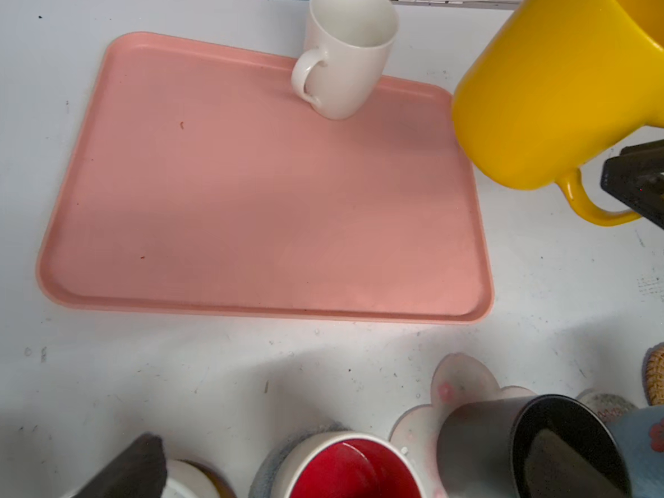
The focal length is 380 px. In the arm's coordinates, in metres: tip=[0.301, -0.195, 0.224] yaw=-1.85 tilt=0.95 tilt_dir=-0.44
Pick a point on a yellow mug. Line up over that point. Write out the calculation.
Yellow mug: pixel (605, 49)
Where the gripper would land: (273, 444)
Gap right in the picture ≈ 0.100 m
Gap up in the picture ≈ 0.131 m
Picture right, in the arm's axes = (cos(yaw), sin(yaw)) = (cos(-1.85), sin(-1.85)) = (-0.276, -0.961)
Picture up, in the arm's axes = (-sin(yaw), cos(yaw)) = (0.961, -0.276)
Move = gap right × picture right + gap up × picture up = 0.100 × (-0.276, -0.961) + 0.131 × (0.961, -0.276) = (0.098, -0.132) m
New position = tip + move = (0.301, -0.195) + (0.098, -0.132) = (0.399, -0.327) m
Distance to move = √(0.098² + (-0.132)²) = 0.164 m
Already lined up (within 0.02 m)? 0.164 ≥ 0.02, so no
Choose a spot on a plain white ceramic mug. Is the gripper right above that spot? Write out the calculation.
Plain white ceramic mug: pixel (351, 28)
Where the gripper would land: (273, 444)
Gap right in the picture ≈ 0.043 m
Gap up in the picture ≈ 0.342 m
Picture right, in the arm's axes = (cos(yaw), sin(yaw)) = (cos(-1.85), sin(-1.85)) = (-0.276, -0.961)
Picture up, in the arm's axes = (-sin(yaw), cos(yaw)) = (0.961, -0.276)
Move = gap right × picture right + gap up × picture up = 0.043 × (-0.276, -0.961) + 0.342 × (0.961, -0.276) = (0.317, -0.136) m
New position = tip + move = (0.301, -0.195) + (0.317, -0.136) = (0.618, -0.331) m
Distance to move = √(0.317² + (-0.136)²) = 0.345 m
Lined up (within 0.02 m)? 0.345 ≥ 0.02, so no
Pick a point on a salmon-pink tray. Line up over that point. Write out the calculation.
Salmon-pink tray: pixel (231, 203)
Where the gripper would land: (273, 444)
Gap right in the picture ≈ -0.053 m
Gap up in the picture ≈ 0.184 m
Picture right, in the arm's axes = (cos(yaw), sin(yaw)) = (cos(-1.85), sin(-1.85)) = (-0.276, -0.961)
Picture up, in the arm's axes = (-sin(yaw), cos(yaw)) = (0.961, -0.276)
Move = gap right × picture right + gap up × picture up = -0.053 × (-0.276, -0.961) + 0.184 × (0.961, -0.276) = (0.191, 0.000) m
New position = tip + move = (0.301, -0.195) + (0.191, 0.000) = (0.492, -0.195) m
Distance to move = √(0.191² + 0.000²) = 0.191 m
Already lined up (within 0.02 m)? 0.191 ≥ 0.02, so no
